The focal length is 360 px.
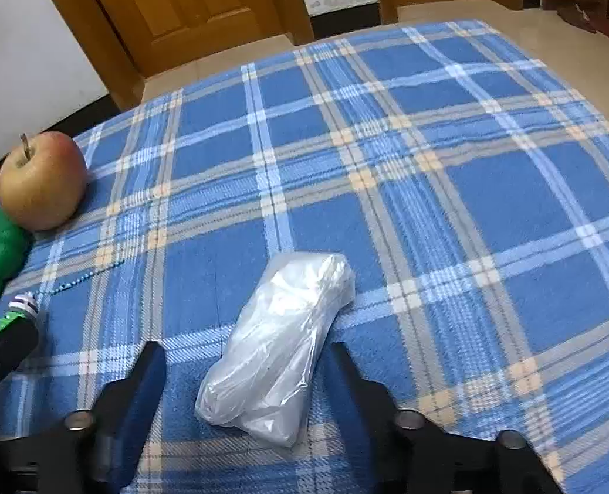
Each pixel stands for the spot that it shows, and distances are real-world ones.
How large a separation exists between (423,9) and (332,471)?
2.103 meters

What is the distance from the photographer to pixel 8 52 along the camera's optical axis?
104.2 centimetres

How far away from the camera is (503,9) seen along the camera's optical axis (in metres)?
1.508

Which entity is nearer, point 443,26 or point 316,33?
point 443,26

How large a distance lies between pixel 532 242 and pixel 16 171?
298mm

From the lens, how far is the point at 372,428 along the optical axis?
78 millimetres

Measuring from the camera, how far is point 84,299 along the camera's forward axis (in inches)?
6.81

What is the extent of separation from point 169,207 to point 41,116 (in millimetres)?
1794

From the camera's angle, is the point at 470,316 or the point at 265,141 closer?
the point at 470,316

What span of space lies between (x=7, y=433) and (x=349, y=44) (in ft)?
1.234

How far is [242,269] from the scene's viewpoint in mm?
165

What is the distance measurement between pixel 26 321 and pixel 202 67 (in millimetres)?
1756

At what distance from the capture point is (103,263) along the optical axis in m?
0.186

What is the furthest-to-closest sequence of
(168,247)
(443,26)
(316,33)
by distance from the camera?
(316,33) → (443,26) → (168,247)

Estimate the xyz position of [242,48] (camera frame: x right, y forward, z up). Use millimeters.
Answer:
(-277, 1607, 996)

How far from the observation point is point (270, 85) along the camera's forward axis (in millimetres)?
258

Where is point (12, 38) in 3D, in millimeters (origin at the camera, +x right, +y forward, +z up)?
(-1229, 1004, 952)

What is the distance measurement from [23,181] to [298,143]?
17.8 centimetres

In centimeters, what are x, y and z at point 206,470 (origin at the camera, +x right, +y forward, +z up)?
(-3.4, 11.4, -8.4)

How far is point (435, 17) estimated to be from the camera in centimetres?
148.8

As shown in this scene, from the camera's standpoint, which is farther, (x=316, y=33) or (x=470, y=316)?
(x=316, y=33)

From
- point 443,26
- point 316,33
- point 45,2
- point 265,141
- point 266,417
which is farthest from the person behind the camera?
point 316,33

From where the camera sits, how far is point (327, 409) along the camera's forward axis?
0.400 feet
